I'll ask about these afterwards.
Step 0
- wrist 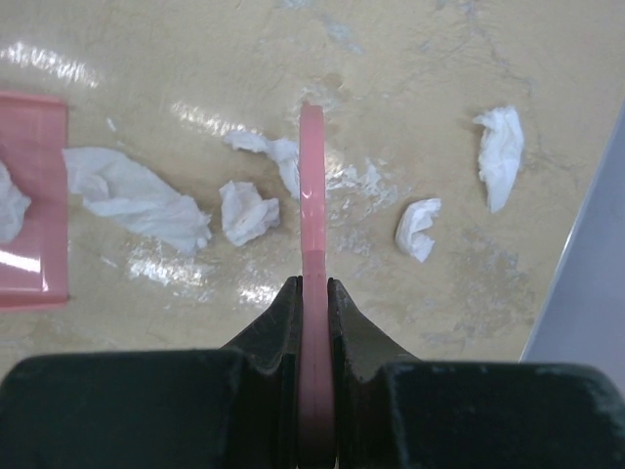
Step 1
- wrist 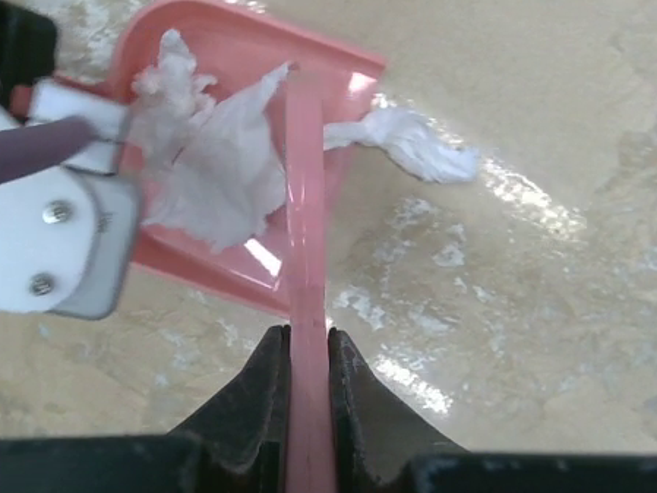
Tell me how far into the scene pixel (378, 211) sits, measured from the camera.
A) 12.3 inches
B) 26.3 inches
A)
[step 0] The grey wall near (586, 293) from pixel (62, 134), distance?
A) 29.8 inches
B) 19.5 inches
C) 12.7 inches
B)
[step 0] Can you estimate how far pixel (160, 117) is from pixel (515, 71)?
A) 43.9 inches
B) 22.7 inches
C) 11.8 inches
C)
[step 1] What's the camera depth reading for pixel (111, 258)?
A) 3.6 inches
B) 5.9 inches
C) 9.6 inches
B)
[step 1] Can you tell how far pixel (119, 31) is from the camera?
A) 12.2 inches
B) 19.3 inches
A)
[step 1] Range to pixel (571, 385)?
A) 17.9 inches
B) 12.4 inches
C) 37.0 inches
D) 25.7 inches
B)
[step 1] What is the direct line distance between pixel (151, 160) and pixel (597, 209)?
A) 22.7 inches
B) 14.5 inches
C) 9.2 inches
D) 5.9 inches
C)
